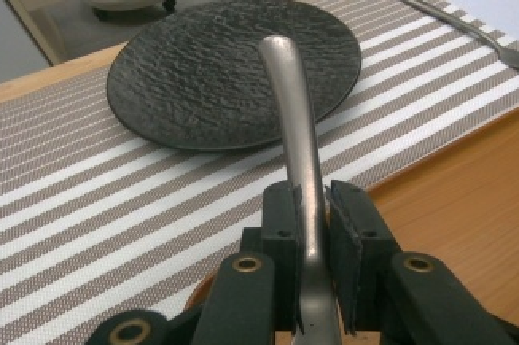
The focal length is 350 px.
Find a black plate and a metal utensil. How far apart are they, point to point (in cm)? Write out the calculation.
Black plate: pixel (190, 96), depth ~ 28.0 cm
Metal utensil: pixel (518, 59), depth ~ 29.0 cm
Gap across the image ~ 27.6 cm
Depth gap = 29.0 - 28.0 = 1.0 cm
Total distance = sqrt(gap across the image**2 + depth gap**2) = sqrt(27.6**2 + 1.0**2) = 27.6 cm
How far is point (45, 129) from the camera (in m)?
0.282
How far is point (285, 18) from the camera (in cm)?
32.7
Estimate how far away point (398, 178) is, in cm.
21.4
